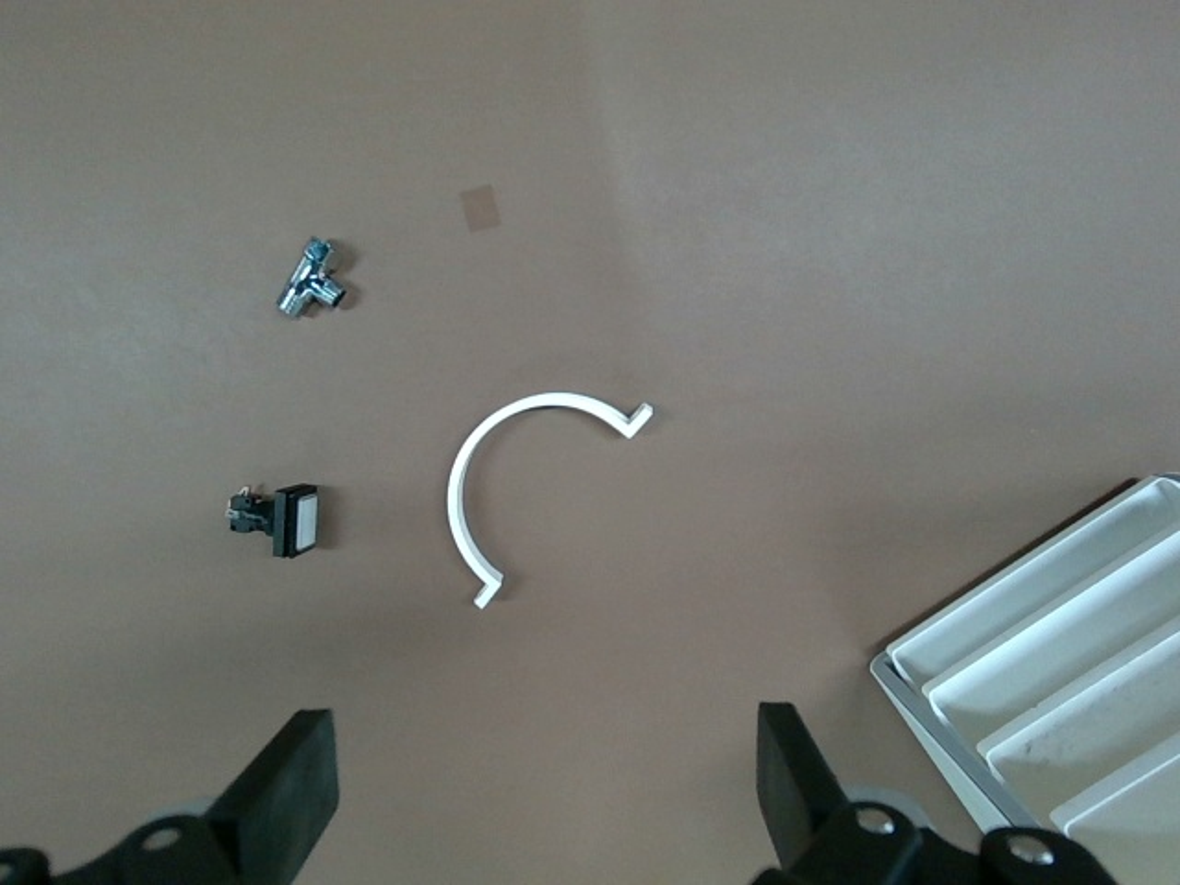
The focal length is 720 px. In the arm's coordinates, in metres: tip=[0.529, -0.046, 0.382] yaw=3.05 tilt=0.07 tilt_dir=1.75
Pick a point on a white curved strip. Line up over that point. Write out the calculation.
White curved strip: pixel (546, 401)
Going straight down, the gripper lands at: (573, 454)
Error right in the image ≈ -0.019 m
Error up in the image ≈ 0.041 m
Image right, in the arm's axes = (cos(yaw), sin(yaw)) = (cos(3.05), sin(3.05)) = (-0.996, 0.091)
Image up, in the arm's axes = (-sin(yaw), cos(yaw)) = (-0.091, -0.996)
Move = error right × image right + error up × image up = -0.019 × (-0.996, 0.091) + 0.041 × (-0.091, -0.996) = (0.015, -0.043) m
Target = tip + move = (0.529, -0.046) + (0.015, -0.043) = (0.544, -0.089) m
Distance to move = √(0.015² + (-0.043)²) = 0.046 m
Lined up already (within 0.02 m)? 0.046 ≥ 0.02, so no
